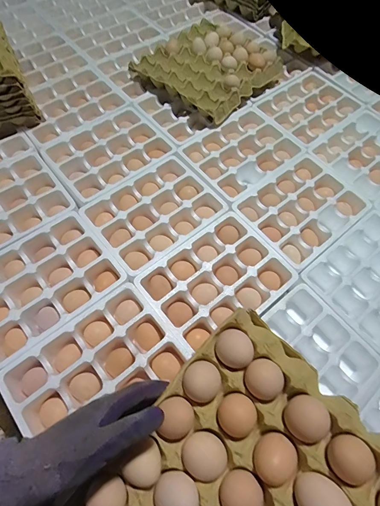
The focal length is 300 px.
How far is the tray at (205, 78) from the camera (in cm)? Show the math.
Endpoints: (128, 68), (283, 73)
Physical span ≈ 40.7 cm
Span in the image = sqrt((283 - 128)^2 + (73 - 68)^2) = 155 px
Depth = focal length * physical span / span in the image = 300 * 40.7 / 155 = 78.8 cm
